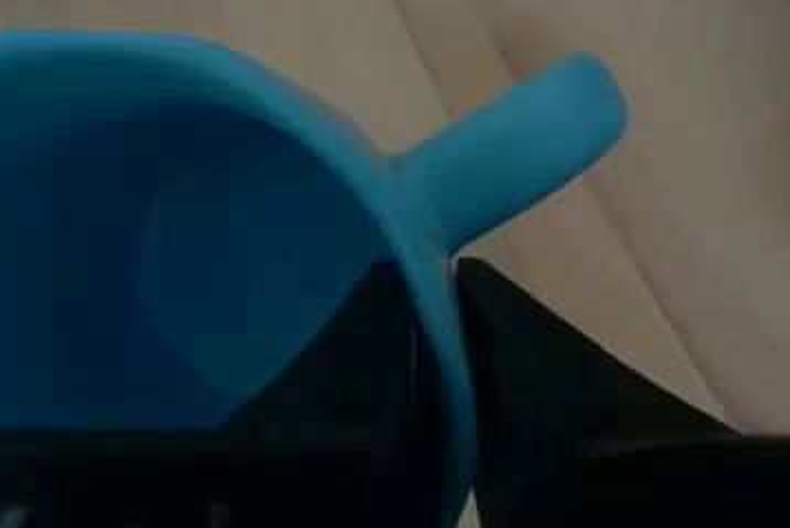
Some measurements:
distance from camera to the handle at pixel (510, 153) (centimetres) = 9.1
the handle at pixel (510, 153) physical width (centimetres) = 1.4
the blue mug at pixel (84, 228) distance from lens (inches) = 5.3
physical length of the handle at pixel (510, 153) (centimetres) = 2.9
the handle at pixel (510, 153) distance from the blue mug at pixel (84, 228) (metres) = 0.085
